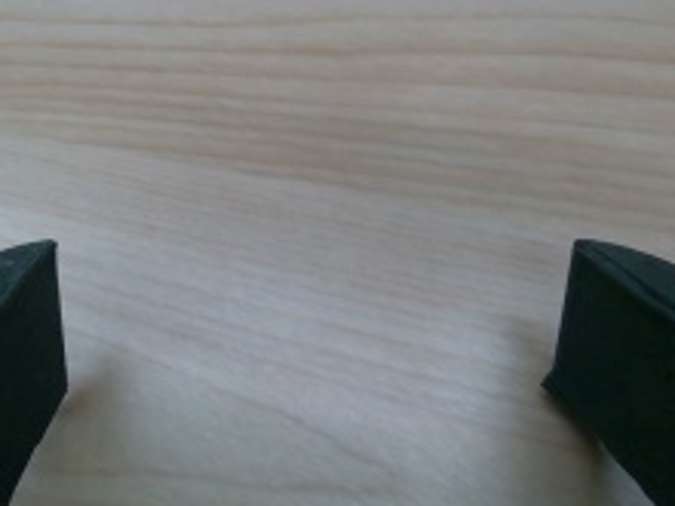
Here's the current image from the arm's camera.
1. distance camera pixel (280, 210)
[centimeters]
about 12.2cm
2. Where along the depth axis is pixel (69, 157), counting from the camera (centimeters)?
about 12.4cm
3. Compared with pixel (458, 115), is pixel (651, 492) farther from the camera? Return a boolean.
false
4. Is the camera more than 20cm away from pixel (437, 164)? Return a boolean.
false
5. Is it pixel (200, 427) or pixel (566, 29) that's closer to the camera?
pixel (200, 427)
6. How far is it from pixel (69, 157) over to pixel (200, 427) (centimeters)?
about 6.0cm
